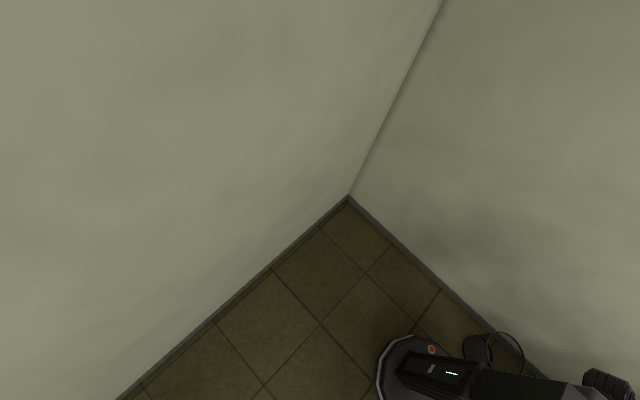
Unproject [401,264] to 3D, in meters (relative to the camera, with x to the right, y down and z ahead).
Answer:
(0.655, 0.518, 2.159)

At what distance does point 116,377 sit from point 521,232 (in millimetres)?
2047

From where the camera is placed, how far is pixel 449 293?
208.2 centimetres

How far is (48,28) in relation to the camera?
28.9 centimetres

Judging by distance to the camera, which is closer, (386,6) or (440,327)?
(386,6)

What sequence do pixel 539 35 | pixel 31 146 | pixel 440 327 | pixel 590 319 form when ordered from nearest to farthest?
pixel 31 146 → pixel 539 35 → pixel 590 319 → pixel 440 327

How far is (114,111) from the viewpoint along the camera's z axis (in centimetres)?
40.1

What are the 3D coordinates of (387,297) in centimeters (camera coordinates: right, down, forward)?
(51.0, 73.6, 202.9)

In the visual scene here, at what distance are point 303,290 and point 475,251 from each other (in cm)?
116.9

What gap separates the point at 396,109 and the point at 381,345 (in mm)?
1563

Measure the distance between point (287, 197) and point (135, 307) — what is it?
68.5 centimetres

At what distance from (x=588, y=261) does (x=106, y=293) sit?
178.3cm

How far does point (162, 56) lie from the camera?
39.6cm

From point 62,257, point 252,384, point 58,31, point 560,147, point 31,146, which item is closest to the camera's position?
point 58,31

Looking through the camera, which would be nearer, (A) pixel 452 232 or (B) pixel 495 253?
(B) pixel 495 253

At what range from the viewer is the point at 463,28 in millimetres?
970

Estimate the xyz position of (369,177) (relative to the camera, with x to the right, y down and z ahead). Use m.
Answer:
(0.356, -0.162, 1.931)

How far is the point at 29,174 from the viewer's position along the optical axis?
37.7 cm

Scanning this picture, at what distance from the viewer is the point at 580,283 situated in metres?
1.248

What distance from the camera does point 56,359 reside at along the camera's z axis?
766 millimetres

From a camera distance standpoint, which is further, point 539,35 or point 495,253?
point 495,253

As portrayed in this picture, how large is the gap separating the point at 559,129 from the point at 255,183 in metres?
1.079

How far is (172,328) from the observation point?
1.355 m
